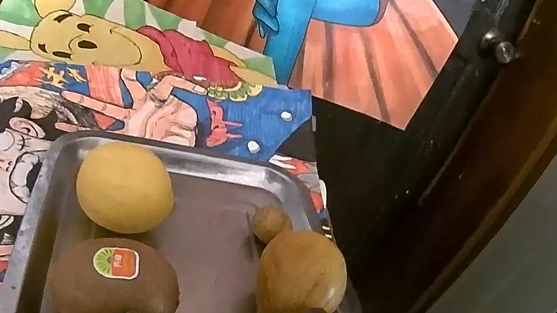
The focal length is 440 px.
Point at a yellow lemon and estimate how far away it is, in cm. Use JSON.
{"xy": [124, 188], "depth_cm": 25.3}
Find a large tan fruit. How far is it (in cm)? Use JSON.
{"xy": [301, 282], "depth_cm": 23.1}
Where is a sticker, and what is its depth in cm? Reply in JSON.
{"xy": [117, 263], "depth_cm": 19.8}
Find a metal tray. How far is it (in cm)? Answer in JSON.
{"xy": [215, 178], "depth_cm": 35.3}
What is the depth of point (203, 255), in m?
0.288
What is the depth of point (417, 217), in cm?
99.4
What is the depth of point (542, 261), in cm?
59.1
